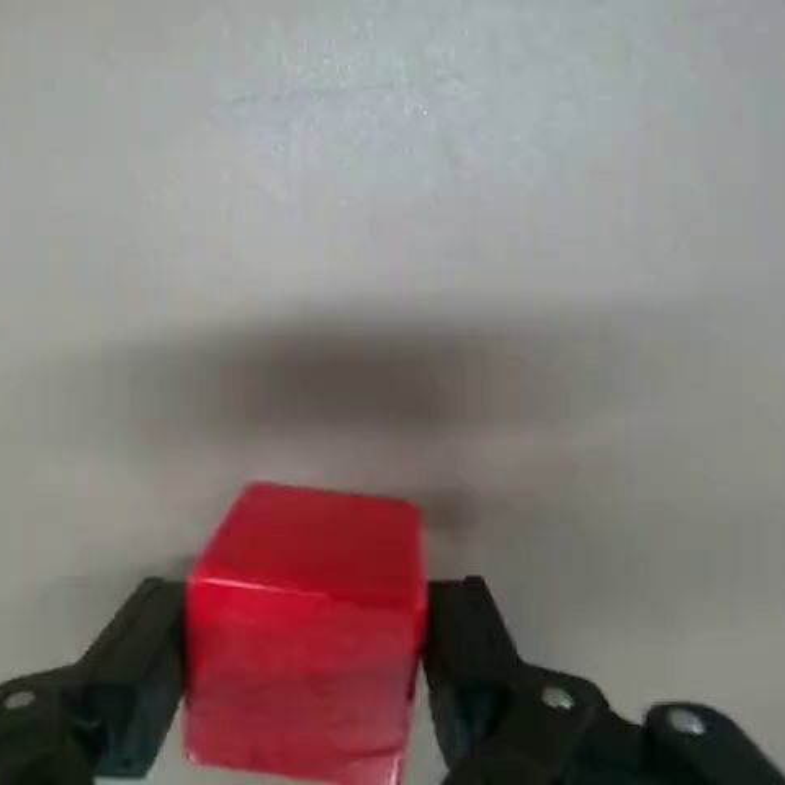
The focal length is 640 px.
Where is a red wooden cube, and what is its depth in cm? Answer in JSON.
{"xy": [300, 694], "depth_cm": 12.2}
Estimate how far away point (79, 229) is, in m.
0.159
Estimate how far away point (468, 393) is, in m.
0.162
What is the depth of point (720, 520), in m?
0.166
